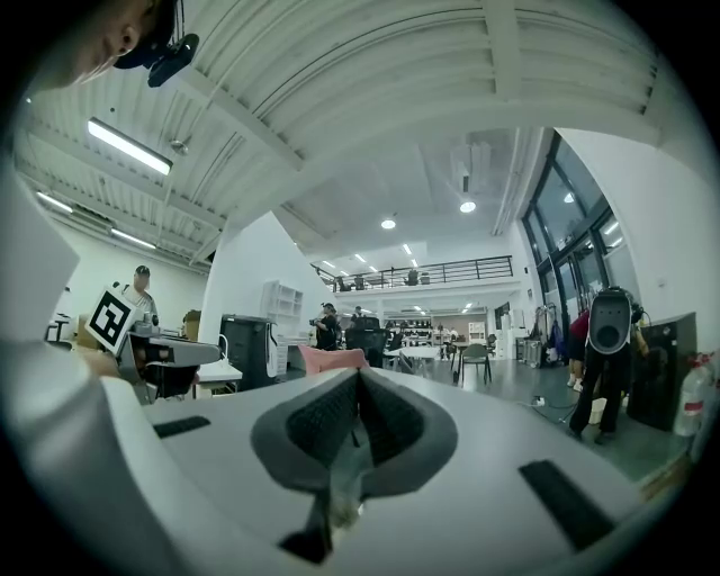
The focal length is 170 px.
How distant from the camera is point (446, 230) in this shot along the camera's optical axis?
614.0cm

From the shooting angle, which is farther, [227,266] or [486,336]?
[486,336]

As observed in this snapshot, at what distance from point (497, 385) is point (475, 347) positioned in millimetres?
821

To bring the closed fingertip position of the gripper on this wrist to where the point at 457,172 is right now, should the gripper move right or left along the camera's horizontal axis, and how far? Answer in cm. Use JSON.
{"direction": "right", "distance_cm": 259.1}

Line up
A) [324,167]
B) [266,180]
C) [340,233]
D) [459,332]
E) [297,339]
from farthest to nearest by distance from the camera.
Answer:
1. [340,233]
2. [459,332]
3. [297,339]
4. [266,180]
5. [324,167]

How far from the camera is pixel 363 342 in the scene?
6.164ft

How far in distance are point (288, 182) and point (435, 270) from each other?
608.7 centimetres

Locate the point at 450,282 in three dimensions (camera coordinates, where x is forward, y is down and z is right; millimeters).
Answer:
(5645, -103, 3277)

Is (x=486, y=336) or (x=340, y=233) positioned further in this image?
(x=340, y=233)

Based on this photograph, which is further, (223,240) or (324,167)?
(223,240)

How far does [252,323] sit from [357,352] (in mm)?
1462

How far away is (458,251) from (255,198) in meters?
6.66

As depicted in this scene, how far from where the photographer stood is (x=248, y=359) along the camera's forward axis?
5.627 ft

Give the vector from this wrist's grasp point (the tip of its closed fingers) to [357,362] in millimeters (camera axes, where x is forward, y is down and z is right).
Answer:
(1111, 532, -8)

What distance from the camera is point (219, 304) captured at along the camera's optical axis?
6.221ft

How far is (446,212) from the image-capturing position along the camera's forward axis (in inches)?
232.57

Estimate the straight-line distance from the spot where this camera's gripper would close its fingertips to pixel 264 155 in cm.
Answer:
203.0

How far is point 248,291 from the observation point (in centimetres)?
287.1

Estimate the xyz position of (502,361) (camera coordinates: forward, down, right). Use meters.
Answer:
(3.969, 2.301, 4.332)

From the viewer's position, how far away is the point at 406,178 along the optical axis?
4902 mm

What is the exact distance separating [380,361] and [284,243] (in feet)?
11.41

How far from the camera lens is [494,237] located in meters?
5.33

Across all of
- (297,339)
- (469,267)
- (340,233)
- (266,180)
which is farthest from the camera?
(340,233)

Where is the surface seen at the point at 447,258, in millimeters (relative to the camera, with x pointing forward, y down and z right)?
(6170, -1086, 3454)

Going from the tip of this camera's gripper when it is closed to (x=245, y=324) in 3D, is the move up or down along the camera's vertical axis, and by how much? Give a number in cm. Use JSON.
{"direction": "down", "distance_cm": 42.4}

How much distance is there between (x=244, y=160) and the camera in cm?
132.3

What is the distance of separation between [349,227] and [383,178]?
2.94 meters
